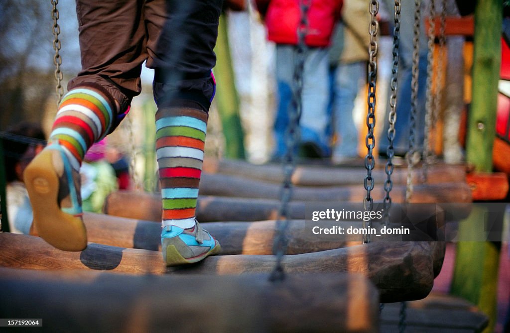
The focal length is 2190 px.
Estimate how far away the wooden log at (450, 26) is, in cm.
719.8
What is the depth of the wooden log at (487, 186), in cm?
564.3
